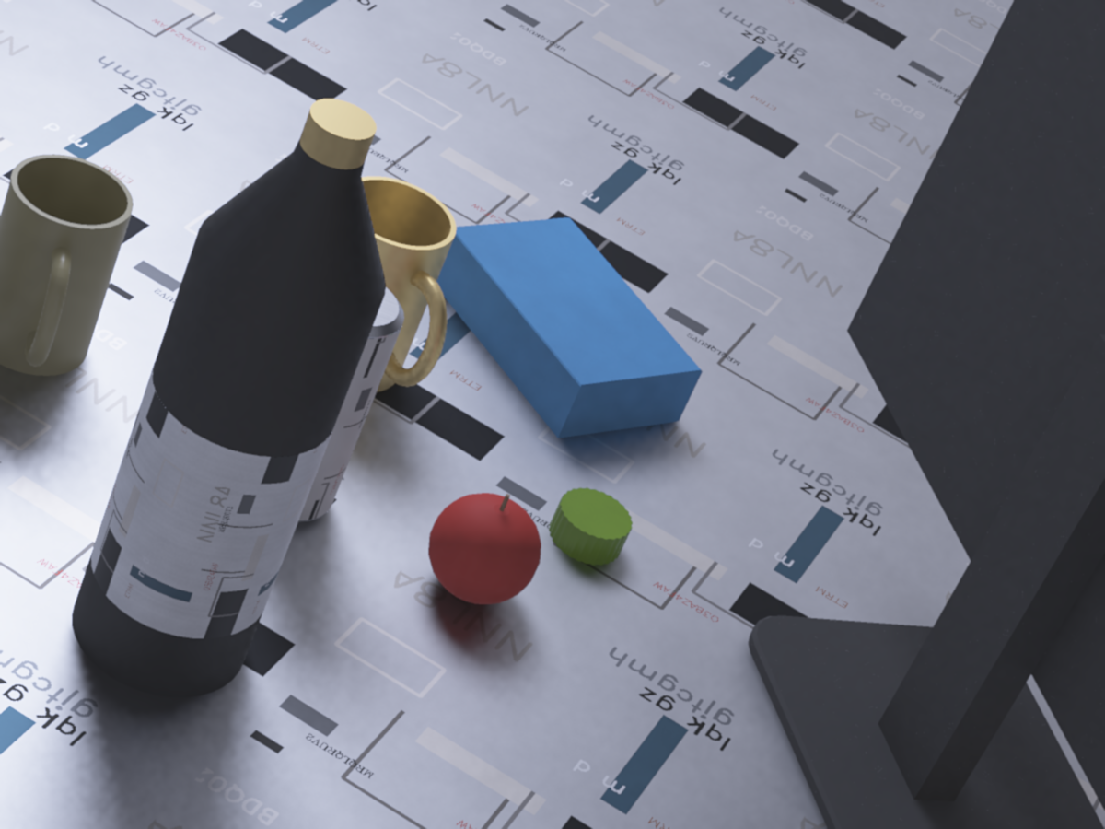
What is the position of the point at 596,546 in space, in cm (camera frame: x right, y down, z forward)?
(2.4, 7.2, 155.6)

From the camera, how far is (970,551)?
1.51 meters

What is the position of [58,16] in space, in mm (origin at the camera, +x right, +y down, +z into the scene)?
(-317, -255, 1820)

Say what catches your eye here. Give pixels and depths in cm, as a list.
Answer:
- box (566, 327): 166.5 cm
- mug (57, 260): 146.4 cm

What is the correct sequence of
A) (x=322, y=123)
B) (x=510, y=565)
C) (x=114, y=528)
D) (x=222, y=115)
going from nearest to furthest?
(x=322, y=123) < (x=114, y=528) < (x=510, y=565) < (x=222, y=115)

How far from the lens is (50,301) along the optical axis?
145.8 centimetres

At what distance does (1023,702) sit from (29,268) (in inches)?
23.42

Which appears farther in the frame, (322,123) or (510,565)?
(510,565)

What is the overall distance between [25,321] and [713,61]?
0.73 metres

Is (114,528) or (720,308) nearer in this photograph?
(114,528)

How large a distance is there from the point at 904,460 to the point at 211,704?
551 millimetres

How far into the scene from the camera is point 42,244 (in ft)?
4.84

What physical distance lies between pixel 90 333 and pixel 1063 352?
51.8 cm

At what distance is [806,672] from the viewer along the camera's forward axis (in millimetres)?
1538

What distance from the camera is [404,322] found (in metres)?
1.59

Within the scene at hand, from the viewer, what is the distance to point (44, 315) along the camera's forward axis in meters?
1.46

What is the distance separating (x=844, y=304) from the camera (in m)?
1.88

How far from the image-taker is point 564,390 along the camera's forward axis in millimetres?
1635
